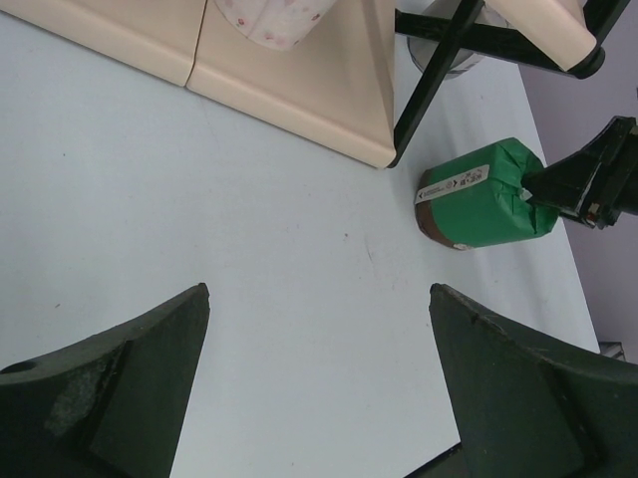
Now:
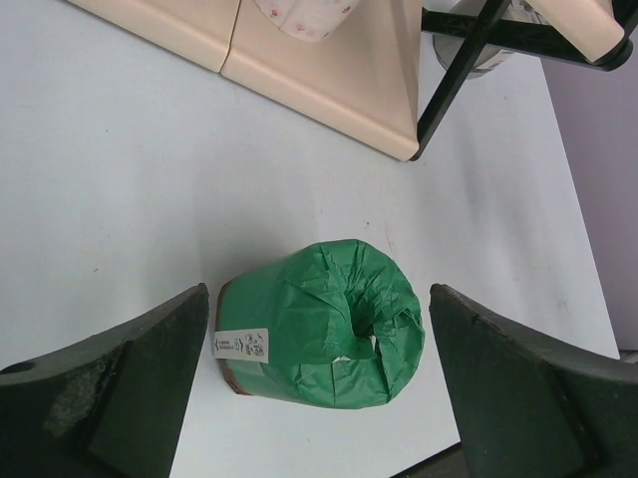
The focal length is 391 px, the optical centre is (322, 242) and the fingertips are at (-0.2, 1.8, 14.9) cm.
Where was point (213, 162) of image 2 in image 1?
[182, 182]
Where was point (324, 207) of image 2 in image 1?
[301, 222]
